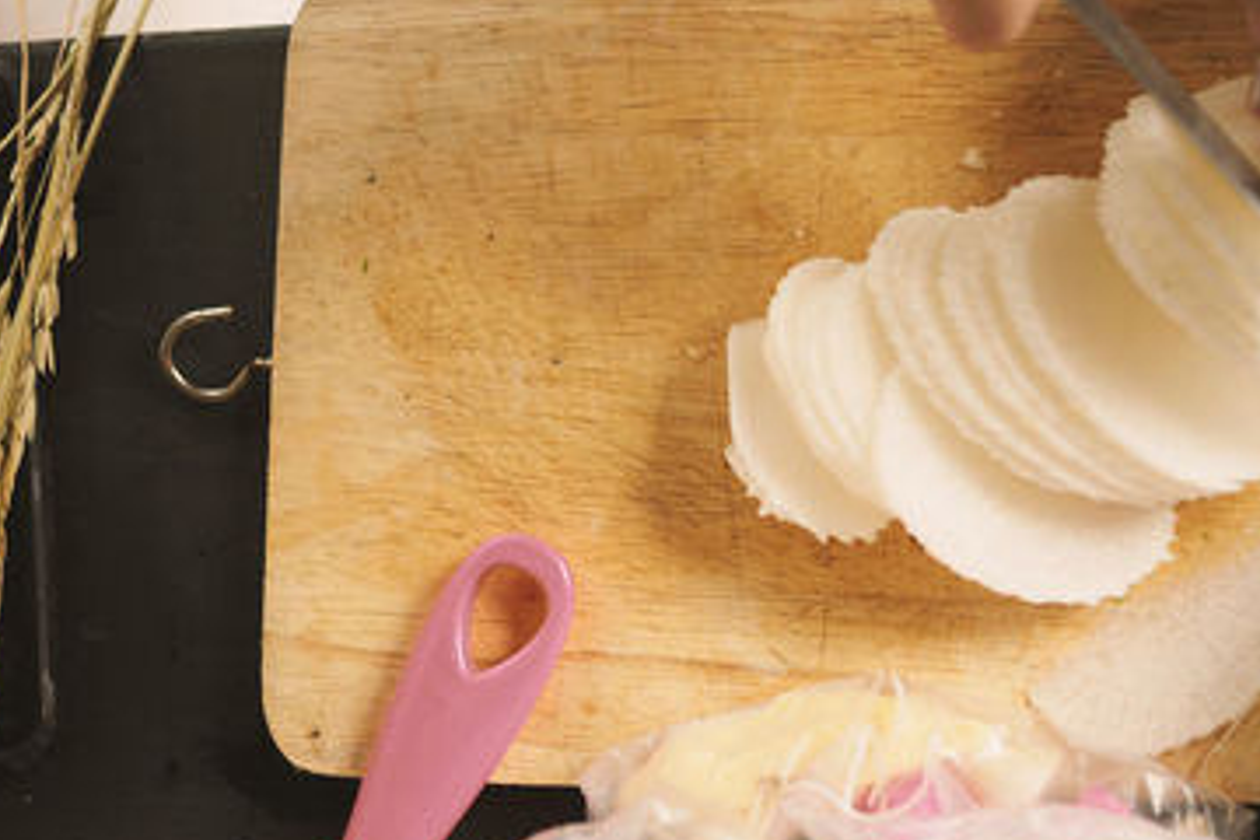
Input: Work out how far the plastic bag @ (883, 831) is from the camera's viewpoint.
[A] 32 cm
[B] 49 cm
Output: [B] 49 cm
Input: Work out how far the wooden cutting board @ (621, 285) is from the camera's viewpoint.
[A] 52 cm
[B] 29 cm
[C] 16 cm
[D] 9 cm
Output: [A] 52 cm
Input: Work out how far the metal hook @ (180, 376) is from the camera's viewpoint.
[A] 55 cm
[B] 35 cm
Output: [A] 55 cm
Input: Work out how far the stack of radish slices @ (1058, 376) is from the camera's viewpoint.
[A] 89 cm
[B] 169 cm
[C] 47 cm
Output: [C] 47 cm
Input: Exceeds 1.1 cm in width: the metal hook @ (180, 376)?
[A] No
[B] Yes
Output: [B] Yes
